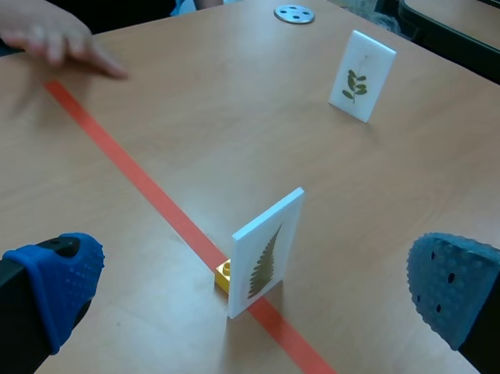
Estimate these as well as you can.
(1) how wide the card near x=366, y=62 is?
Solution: roughly 60 mm
